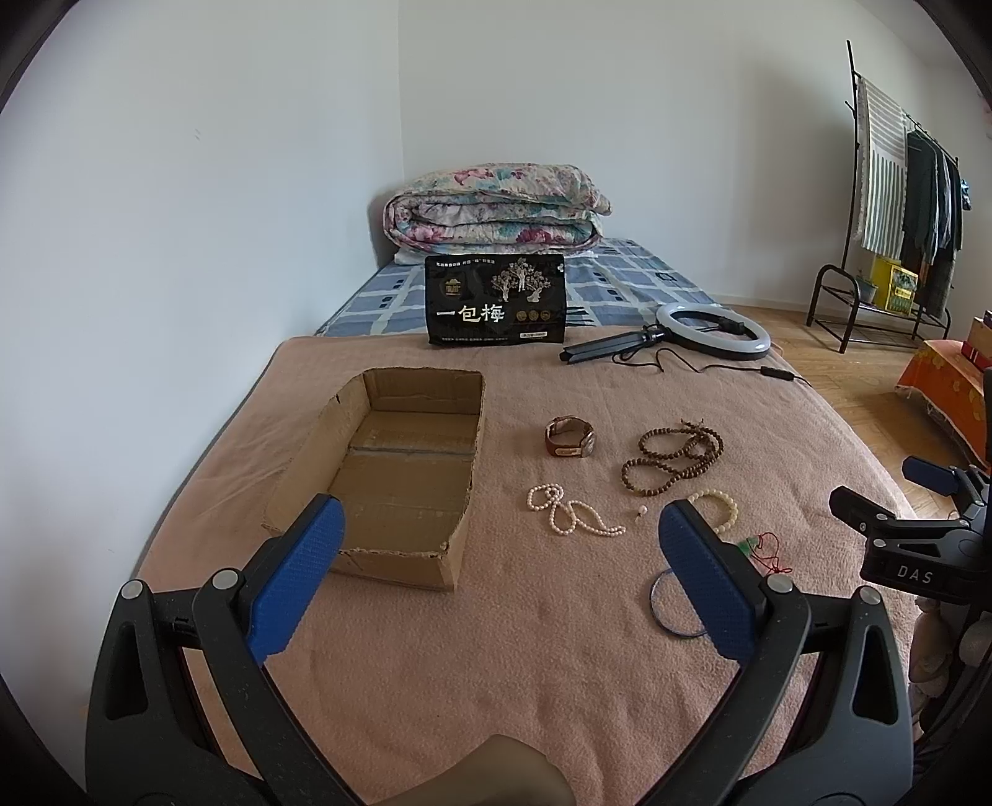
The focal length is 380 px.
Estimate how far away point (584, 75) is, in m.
1.21
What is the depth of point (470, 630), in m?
0.25
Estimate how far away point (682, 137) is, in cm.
134.1
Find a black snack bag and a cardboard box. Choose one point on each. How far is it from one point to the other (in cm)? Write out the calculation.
Black snack bag: at (483, 301), depth ≈ 62.5 cm
Cardboard box: at (394, 443), depth ≈ 43.7 cm
Difference across the image ≈ 23.3 cm
Depth difference = 62.5 - 43.7 = 18.8 cm
Total distance = sqrt(difference across the image^2 + depth difference^2) = sqrt(23.3^2 + 18.8^2) = 29.9 cm
